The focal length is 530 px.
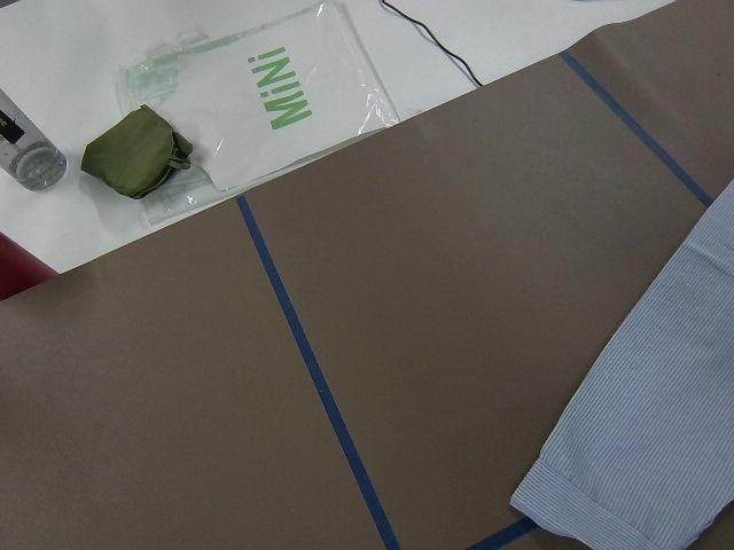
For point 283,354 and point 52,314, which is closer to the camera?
point 283,354

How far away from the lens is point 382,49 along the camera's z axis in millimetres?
787

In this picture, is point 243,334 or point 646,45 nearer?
point 243,334

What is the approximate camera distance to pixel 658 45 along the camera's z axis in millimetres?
597

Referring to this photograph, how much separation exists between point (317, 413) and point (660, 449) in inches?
10.89

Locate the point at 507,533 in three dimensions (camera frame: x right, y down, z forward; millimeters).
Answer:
(106, 194, 405)

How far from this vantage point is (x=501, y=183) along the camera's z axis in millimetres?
541

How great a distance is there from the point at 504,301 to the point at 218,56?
1.979ft

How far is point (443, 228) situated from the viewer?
526mm

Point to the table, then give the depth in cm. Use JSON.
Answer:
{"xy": [460, 285], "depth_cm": 49.7}

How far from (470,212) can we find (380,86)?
12.38 inches

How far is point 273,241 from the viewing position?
541 millimetres

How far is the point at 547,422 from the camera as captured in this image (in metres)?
0.436

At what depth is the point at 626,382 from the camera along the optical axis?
44.3 cm

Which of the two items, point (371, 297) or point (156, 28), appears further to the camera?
point (156, 28)

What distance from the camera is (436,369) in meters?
0.465

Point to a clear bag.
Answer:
(247,97)

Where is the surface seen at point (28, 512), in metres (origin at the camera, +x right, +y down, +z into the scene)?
(-0.288, 0.199, 0.449)

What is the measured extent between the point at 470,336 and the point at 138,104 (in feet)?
2.032
